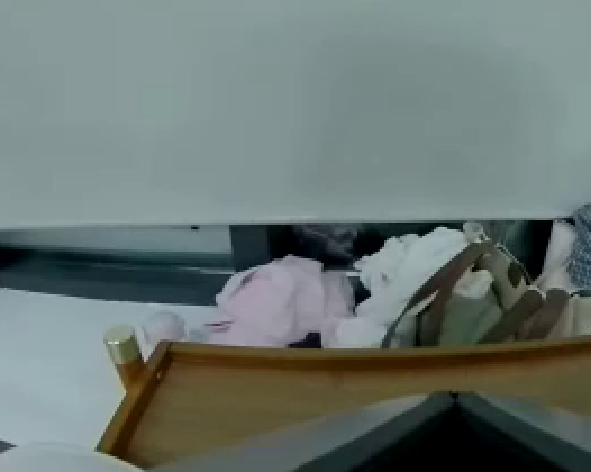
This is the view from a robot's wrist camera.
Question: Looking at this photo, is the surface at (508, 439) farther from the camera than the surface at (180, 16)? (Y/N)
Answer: N

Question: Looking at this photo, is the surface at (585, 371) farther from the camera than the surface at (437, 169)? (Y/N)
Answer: N

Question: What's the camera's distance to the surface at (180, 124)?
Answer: about 60.1cm

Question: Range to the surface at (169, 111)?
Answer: about 59.3cm

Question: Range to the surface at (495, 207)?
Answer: about 61.8cm

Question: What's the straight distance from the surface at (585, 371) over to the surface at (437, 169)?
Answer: about 45.8cm

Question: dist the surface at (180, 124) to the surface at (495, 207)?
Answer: about 62.1cm

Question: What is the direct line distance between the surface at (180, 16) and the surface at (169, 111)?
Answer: about 15.2cm

